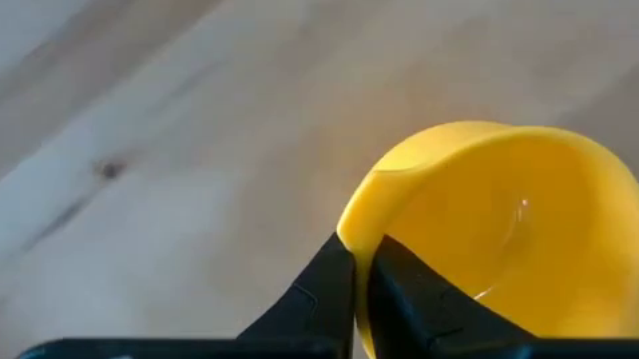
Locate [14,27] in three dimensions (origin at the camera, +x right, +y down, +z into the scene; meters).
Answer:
(-0.080, -0.040, 0.113)

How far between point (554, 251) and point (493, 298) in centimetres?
2.3

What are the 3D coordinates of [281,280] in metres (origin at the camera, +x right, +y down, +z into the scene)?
(-0.013, 0.034, 0.144)

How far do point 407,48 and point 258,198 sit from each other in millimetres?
63

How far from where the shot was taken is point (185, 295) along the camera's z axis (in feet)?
0.469

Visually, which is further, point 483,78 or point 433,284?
point 483,78

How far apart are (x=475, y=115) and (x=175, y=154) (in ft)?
0.299

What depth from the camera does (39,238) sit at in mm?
132

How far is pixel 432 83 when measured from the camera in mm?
128

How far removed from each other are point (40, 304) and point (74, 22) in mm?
90

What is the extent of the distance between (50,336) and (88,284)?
25 mm

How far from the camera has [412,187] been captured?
0.319ft

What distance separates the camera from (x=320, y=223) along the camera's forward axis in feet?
0.456

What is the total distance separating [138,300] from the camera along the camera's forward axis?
14.2 cm

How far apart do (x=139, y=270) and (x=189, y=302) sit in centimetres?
1.9

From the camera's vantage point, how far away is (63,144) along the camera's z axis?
12.4cm

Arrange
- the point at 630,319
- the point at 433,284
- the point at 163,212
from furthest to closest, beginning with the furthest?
the point at 163,212 > the point at 630,319 > the point at 433,284

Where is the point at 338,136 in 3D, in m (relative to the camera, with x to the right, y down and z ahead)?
(0.006, -0.013, 0.130)

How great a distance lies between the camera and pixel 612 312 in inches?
4.44

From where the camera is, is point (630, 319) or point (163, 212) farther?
point (163, 212)

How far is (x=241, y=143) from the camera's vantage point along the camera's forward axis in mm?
129

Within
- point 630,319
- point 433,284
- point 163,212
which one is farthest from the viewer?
point 163,212

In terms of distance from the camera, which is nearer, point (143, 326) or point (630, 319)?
point (630, 319)
